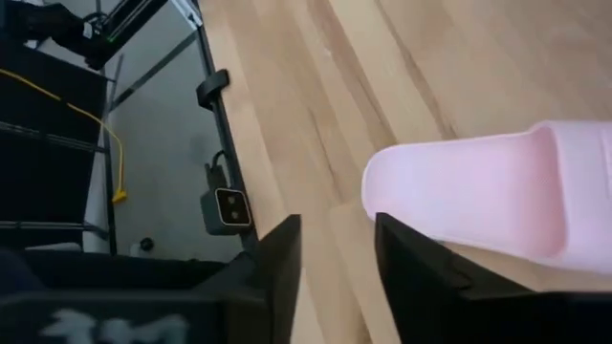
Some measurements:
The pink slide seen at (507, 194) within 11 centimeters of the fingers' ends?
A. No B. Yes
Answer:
A.
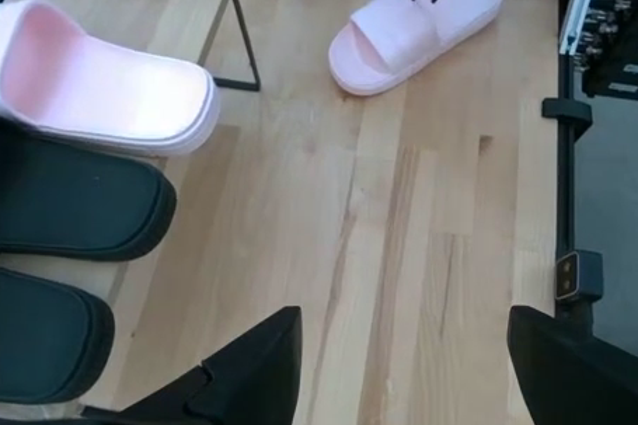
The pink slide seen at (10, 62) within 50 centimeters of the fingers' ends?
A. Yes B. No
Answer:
A.
